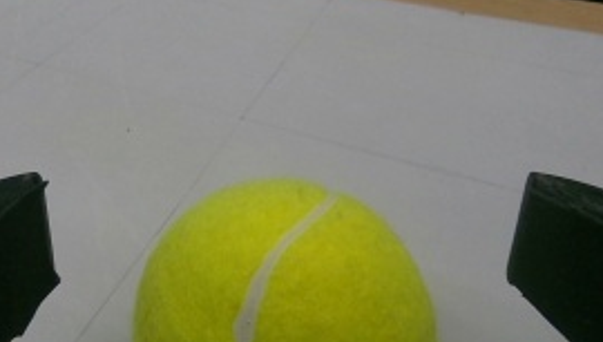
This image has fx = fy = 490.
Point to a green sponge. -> I can't answer that: there isn't a green sponge in the photo.
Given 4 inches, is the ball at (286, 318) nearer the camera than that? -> Yes.
